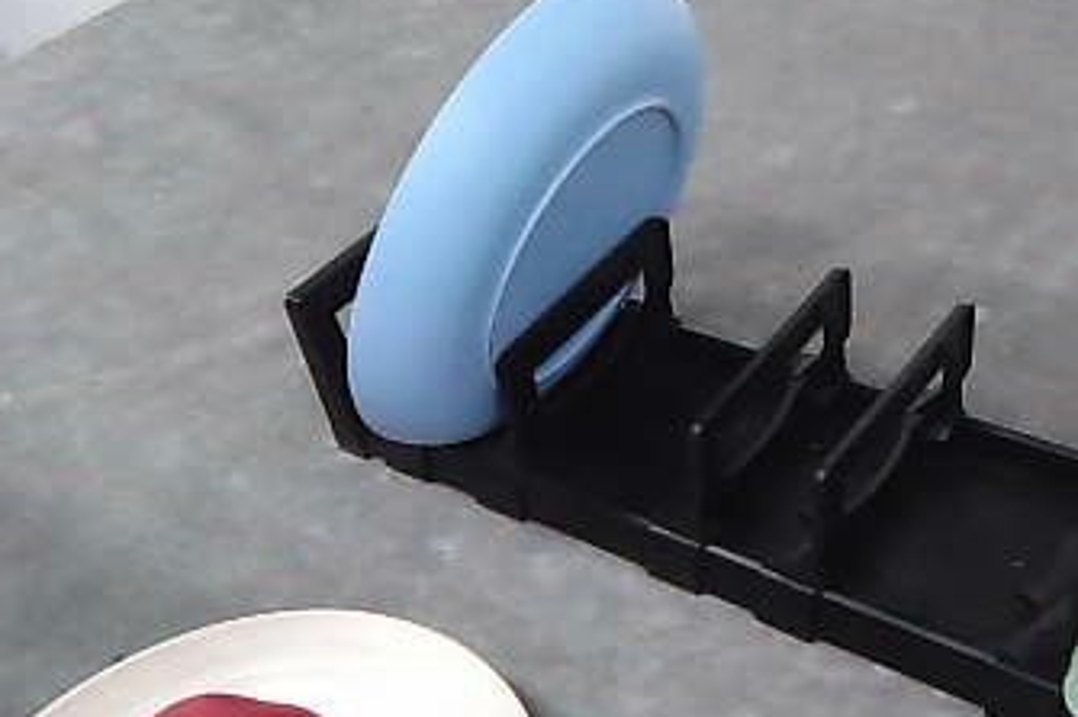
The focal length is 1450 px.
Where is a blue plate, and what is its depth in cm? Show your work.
Pixel: (558, 146)
Endpoints: (358, 403), (681, 2)
Span in the image = √((681 − 358)² + (403 − 2)²) = 515 px
Actual span ≈ 18.2 cm
Distance from the camera = focal length × actual span / span in the image = 1450 × 18.2 / 515 = 51.2 cm
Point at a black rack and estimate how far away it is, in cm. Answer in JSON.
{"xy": [938, 541], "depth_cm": 53.0}
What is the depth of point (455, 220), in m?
0.459
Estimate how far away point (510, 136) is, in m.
0.457
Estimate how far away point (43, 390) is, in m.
0.666
